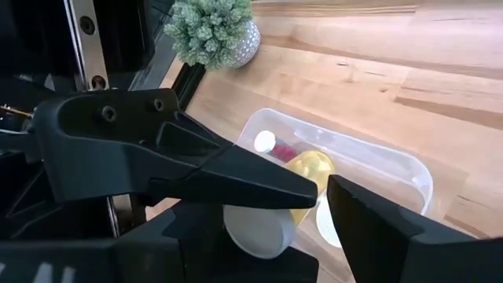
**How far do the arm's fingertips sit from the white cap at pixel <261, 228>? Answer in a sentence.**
The gap between the jaw tips and the white cap at pixel <261, 228> is about 2.4 cm.

